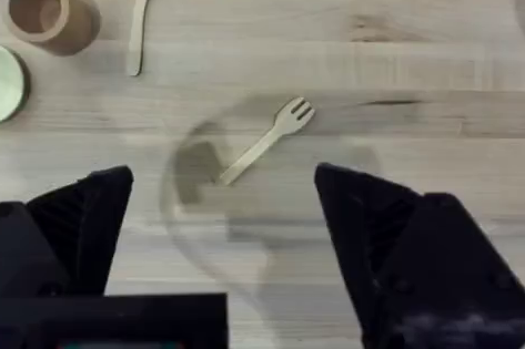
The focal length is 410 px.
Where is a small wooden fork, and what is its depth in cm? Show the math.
Position in the image: (265, 141)
Edges: (221, 172), (310, 103)
Apparent size = √((310 - 221)² + (172 - 103)²) = 113 px
Real size ≈ 10.9 cm
Depth = focal length · real size / apparent size = 410 · 10.9 / 113 = 39.5 cm
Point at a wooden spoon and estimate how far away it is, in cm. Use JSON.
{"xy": [139, 12], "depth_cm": 38.7}
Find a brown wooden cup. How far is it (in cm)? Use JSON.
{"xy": [44, 12], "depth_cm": 36.9}
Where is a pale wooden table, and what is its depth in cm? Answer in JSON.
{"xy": [437, 51], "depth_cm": 39.0}
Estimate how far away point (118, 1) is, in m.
0.391
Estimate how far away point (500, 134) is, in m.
0.392
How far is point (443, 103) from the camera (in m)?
0.392
